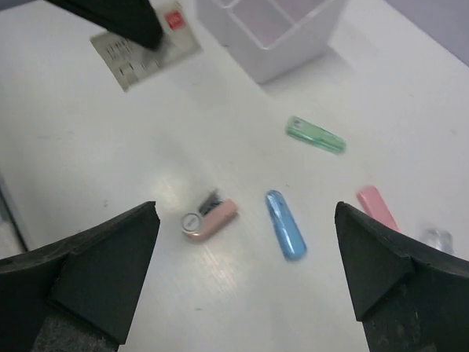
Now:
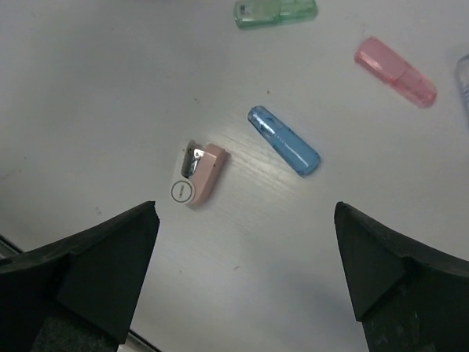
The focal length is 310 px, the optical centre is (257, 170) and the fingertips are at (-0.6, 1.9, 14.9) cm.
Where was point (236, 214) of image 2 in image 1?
[222, 263]
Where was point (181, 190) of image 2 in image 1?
[191, 221]
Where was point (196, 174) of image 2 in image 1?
[209, 216]
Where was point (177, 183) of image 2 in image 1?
[190, 214]
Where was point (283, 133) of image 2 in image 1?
[286, 219]
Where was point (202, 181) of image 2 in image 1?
[210, 223]
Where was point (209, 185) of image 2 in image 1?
[214, 228]
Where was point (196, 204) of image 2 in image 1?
[197, 239]
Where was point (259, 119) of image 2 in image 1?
[272, 201]
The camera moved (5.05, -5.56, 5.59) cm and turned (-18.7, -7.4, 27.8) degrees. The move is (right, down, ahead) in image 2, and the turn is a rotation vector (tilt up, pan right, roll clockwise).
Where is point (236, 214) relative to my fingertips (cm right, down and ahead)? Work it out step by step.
Match in image 1: (222, 263)
Lens distortion: small
Without the rotation = (222, 263) rotated by (18.7, 7.4, -27.8) degrees = (283, 159)
Parallax in y = 159 - 214 = -55 px
Pixels from centre = 159 - 170 = -11 px
Depth = (focal length * move down - pixels from centre * move ahead) / parallax = (310 * (-5.56) - (-11) * 5.59) / (-55) = (-1723.6 - (-61.49)) / (-55) = -1662.11 / (-55) = 30.2 cm
Right of the camera = (x - centre x) * depth / focal length = (236 - 257) * 30.2 / 310 = -2.0 cm
Down from the camera = (y - centre y) * depth / focal length = (214 - 170) * 30.2 / 310 = 4.3 cm
Offset = (right, down, depth) - fingertips = (-2.0, 4.3, 30.2) - (-0.6, 1.9, 14.9) = (-1.4, 2.4, 15.3) cm
Would the fingertips close on that exact spot? no
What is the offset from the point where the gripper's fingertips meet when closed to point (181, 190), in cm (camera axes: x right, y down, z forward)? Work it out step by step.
Match in image 1: (191, 221)
Lens distortion: small
Without the rotation = (191, 221) rotated by (18.7, 7.4, -27.8) degrees = (238, 138)
Parallax in x = 238 - 181 = 57 px
Pixels from centre = 238 - 257 = -19 px
Depth = (focal length * move right - pixels from centre * move ahead) / parallax = (310 * 5.05 - (-19) * 5.59) / 57 = (1565.5 - (-106.21)) / 57 = 1671.71 / 57 = 29.3 cm
Right of the camera = (x - centre x) * depth / focal length = (181 - 257) * 29.3 / 310 = -7.2 cm
Down from the camera = (y - centre y) * depth / focal length = (190 - 170) * 29.3 / 310 = 1.9 cm
Offset = (right, down, depth) - fingertips = (-7.2, 1.9, 29.3) - (-0.6, 1.9, 14.9) = (-6.6, 0.0, 14.4) cm
Would the fingertips close on that exact spot? no
